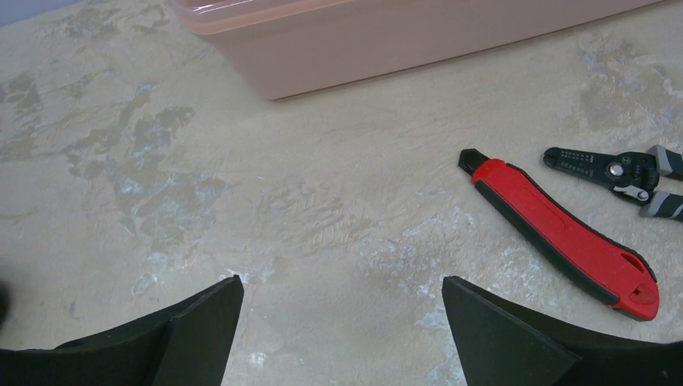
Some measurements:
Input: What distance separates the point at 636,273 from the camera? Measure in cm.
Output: 22.4 centimeters.
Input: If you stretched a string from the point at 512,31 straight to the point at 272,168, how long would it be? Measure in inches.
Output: 8.9 inches.
